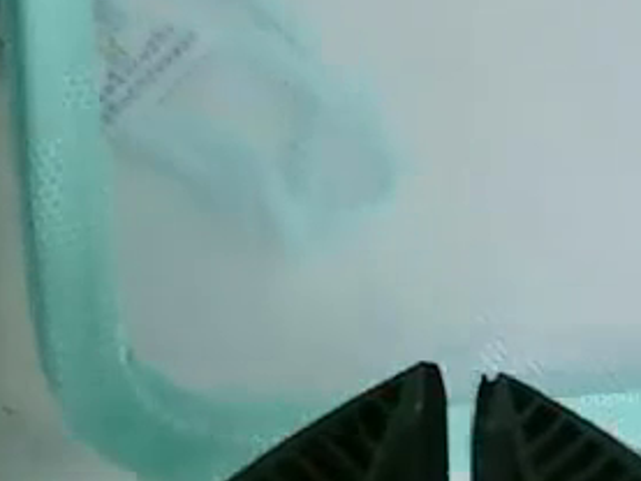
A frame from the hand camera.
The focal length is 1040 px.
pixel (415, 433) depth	0.119 meters
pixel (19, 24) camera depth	0.156 meters
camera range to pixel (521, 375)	0.197 meters
